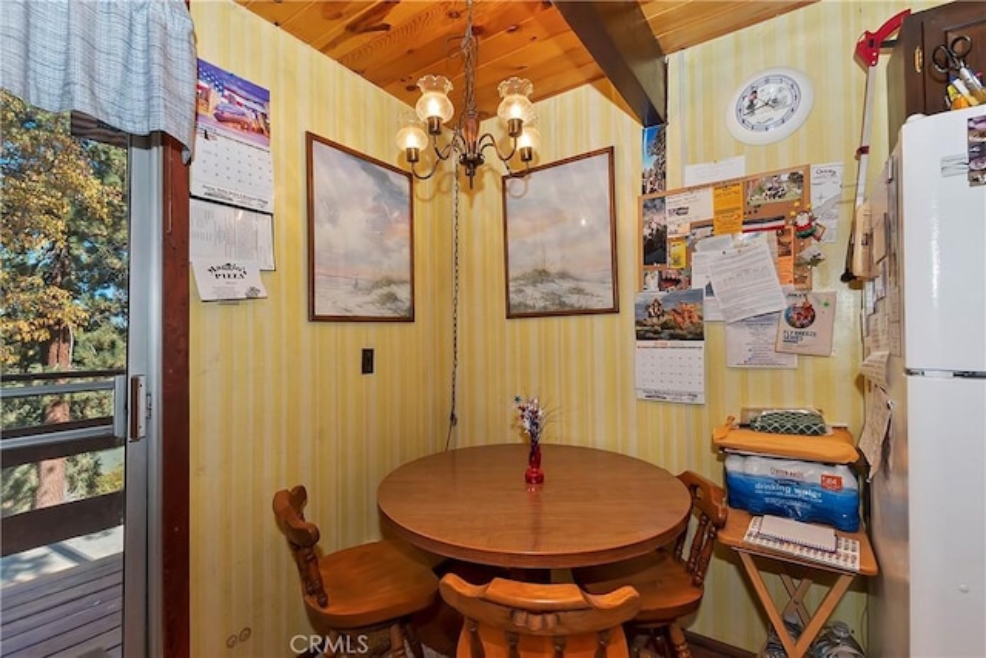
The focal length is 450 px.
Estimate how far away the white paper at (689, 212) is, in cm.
189.5
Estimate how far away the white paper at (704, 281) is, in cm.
184.9
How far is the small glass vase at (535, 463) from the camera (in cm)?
162.2
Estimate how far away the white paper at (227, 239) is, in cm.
158.5
